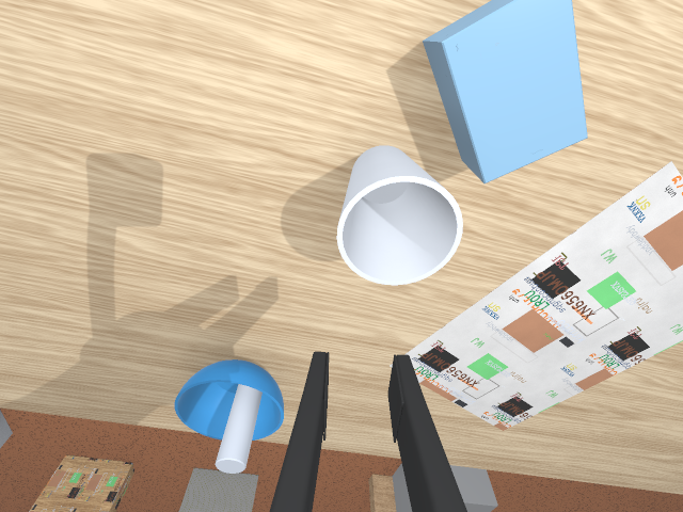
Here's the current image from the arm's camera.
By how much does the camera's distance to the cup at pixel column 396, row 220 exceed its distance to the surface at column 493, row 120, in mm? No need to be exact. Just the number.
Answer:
54
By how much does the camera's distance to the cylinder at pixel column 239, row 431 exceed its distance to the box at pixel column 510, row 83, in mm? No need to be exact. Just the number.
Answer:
148
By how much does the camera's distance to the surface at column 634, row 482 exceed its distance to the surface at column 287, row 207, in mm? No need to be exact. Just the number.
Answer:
265
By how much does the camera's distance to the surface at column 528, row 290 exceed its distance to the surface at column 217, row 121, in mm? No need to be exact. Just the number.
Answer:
83
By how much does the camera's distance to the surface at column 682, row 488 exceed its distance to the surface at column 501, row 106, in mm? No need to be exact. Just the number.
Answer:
360
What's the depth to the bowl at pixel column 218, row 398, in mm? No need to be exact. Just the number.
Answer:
383
